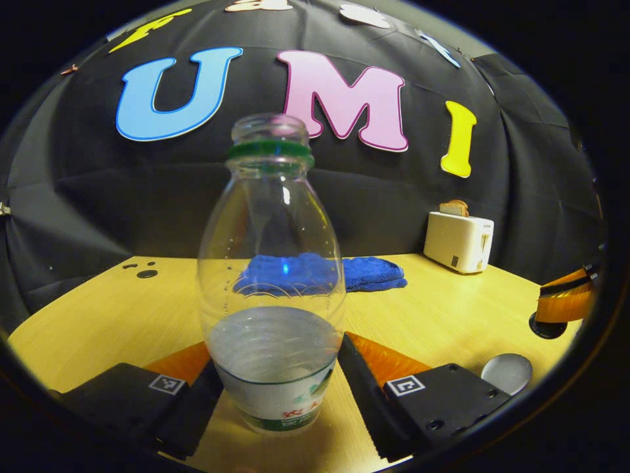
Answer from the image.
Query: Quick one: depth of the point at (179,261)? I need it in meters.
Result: 0.437 meters.
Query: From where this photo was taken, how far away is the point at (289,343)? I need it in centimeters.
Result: 8.3 centimeters.
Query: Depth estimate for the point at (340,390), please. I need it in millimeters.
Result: 159 millimeters.
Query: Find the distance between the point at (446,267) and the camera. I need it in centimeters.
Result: 53.1 centimeters.
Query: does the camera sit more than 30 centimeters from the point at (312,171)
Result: Yep.
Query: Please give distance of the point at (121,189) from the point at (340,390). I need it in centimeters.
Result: 61.5 centimeters.
